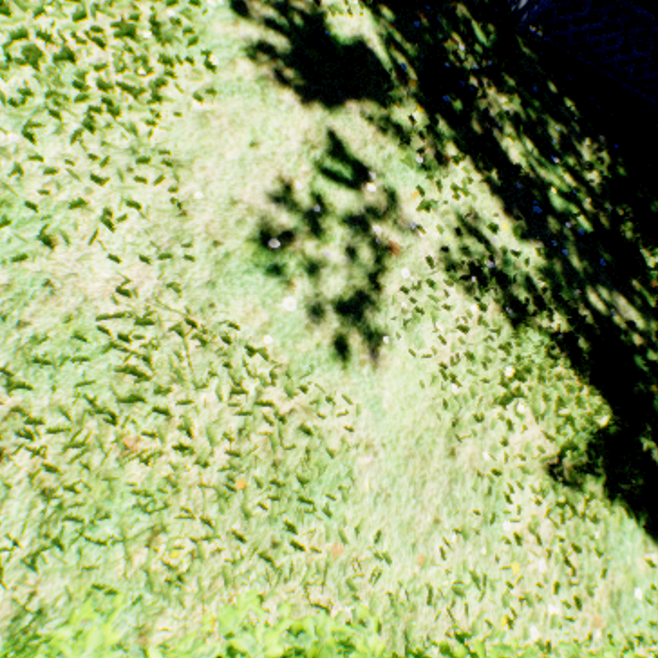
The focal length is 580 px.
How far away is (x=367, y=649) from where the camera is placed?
1873mm

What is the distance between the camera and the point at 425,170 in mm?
5260

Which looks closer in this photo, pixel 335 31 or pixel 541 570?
pixel 541 570

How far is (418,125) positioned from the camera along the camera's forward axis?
5.45m

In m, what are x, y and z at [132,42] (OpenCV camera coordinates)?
(-1.43, -2.13, 4.34)

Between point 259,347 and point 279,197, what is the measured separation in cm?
125

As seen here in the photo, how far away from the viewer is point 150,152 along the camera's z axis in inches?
161

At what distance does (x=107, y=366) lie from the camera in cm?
349

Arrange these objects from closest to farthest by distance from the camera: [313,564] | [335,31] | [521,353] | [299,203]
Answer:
[313,564]
[299,203]
[521,353]
[335,31]

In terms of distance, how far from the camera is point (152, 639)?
3.13 m

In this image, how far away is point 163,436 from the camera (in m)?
3.43

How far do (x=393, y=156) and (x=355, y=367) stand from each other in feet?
6.94

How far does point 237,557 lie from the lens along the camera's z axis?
337 centimetres

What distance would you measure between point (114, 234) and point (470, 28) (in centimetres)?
507

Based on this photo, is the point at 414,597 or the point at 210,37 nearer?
the point at 414,597

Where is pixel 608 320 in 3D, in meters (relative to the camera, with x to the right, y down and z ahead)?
(2.90, -0.09, 5.69)

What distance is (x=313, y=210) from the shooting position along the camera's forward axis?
14.8 feet

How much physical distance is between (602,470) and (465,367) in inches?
63.0

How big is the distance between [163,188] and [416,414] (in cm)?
238

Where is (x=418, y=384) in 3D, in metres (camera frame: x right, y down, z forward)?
(0.70, 0.41, 4.37)

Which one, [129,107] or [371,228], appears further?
[371,228]

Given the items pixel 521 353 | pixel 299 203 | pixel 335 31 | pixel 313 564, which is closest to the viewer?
pixel 313 564

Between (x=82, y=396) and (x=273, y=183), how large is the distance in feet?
6.70
